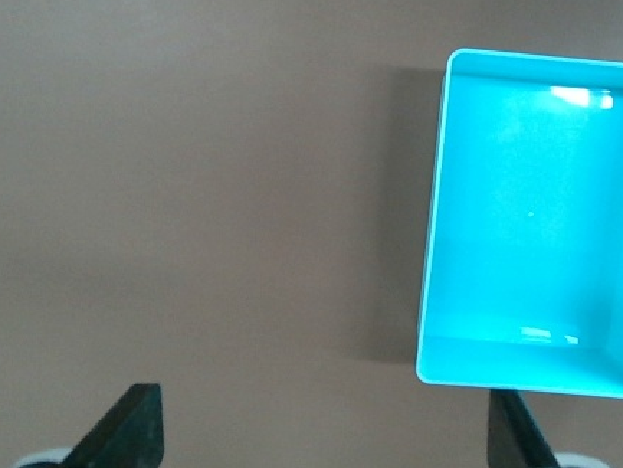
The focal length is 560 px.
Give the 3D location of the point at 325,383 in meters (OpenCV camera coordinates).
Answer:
(0.018, 0.174, 0.665)

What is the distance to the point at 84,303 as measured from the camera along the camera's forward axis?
26.60 inches

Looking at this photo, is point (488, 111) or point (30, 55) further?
point (30, 55)

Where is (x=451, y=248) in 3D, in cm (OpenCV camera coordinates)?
(15.7, 1.6, 61.8)

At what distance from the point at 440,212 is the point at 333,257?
131 mm

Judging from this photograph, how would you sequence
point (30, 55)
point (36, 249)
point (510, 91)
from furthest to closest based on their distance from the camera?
point (36, 249)
point (30, 55)
point (510, 91)

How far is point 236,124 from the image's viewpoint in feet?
2.026

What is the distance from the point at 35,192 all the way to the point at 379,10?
0.434 metres

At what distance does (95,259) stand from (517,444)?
617mm

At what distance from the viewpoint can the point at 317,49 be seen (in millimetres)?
593

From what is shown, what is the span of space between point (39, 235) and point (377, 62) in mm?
429

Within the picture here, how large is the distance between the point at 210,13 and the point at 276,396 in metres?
0.440

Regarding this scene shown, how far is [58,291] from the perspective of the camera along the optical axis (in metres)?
0.676

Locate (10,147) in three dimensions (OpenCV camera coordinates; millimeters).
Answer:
(-334, -98, 649)

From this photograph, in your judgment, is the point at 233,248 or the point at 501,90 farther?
the point at 233,248

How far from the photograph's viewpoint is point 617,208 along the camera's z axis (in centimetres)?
58.9

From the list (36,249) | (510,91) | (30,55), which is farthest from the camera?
(36,249)

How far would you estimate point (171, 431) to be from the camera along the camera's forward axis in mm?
695

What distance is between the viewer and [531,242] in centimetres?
60.7

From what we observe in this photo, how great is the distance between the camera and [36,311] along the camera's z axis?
683mm

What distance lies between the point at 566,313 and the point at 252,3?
491 millimetres

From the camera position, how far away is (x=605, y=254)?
600 mm

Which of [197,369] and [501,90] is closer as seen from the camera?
[501,90]
